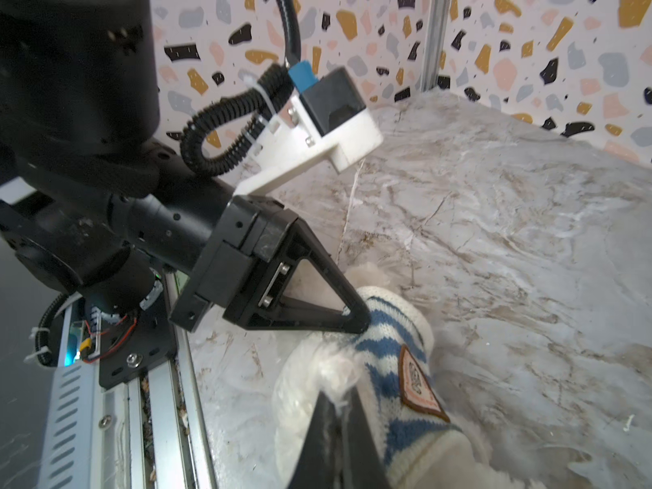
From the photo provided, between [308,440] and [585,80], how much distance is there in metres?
0.71

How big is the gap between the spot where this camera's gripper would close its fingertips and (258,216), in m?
0.08

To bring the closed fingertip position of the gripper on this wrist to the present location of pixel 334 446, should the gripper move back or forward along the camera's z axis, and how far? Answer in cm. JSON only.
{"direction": "back", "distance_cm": 2.4}

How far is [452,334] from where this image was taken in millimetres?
281

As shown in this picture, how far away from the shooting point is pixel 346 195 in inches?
17.81

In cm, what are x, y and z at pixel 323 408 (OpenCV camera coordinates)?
(-0.1, 4.5, 8.1)

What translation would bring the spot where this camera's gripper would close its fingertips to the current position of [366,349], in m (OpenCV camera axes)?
(0.021, 0.009, 0.067)

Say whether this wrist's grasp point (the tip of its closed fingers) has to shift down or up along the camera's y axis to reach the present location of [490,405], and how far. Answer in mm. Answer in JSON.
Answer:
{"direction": "down", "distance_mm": 82}

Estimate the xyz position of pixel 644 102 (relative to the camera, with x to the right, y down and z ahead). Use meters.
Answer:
(0.522, -0.217, 0.425)

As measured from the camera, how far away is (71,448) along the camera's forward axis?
0.25 meters

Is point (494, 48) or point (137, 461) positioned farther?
point (494, 48)

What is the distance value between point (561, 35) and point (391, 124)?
33.0 centimetres

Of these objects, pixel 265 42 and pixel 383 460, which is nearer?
pixel 383 460

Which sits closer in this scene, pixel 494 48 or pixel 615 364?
pixel 615 364

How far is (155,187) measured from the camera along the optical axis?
0.473 feet

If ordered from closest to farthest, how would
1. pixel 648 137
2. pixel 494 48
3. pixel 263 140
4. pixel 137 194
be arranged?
pixel 137 194
pixel 263 140
pixel 648 137
pixel 494 48

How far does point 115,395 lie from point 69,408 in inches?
1.62

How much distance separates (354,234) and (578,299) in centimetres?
26.6

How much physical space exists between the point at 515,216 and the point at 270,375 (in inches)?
14.80

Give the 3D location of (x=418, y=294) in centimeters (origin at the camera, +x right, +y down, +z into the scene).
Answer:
(10.7, 5.5, 31.6)

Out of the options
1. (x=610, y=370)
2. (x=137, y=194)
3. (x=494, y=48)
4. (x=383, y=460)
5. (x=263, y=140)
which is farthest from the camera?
(x=494, y=48)

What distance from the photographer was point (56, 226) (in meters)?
0.24

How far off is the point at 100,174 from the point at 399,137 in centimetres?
53.5

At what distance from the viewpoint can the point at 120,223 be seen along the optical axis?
0.15m

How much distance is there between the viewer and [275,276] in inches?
6.11

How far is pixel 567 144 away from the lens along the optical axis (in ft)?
1.59

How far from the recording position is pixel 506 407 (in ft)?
0.77
